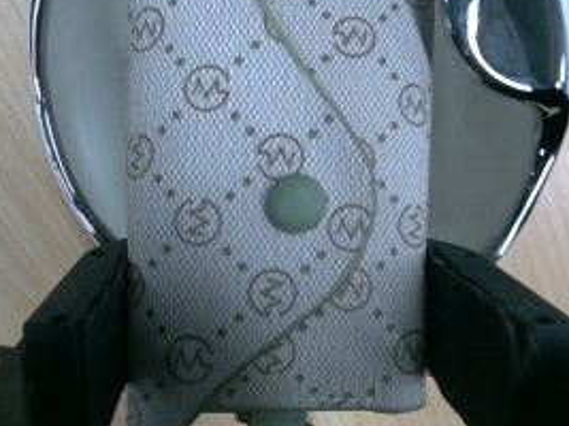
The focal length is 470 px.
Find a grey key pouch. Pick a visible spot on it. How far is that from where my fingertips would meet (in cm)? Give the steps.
Where the fingertips would meet: pixel (274, 267), depth ≈ 11.2 cm
Grey key pouch: pixel (278, 199), depth ≈ 8.1 cm
Ahead = object depth - fingertip depth = 8.1 - 11.2 = -3.1 cm
Right of the fingertips ≈ -0.2 cm
Down from the fingertips ≈ -1.4 cm
Straight-line distance = sqrt(ahead^2 + right^2 + down^2) = sqrt((-3.1)^2 + (-0.2)^2 + (-1.4)^2) = 3.4 cm
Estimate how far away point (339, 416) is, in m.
0.239
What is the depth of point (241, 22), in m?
0.079
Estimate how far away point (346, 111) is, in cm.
8.0
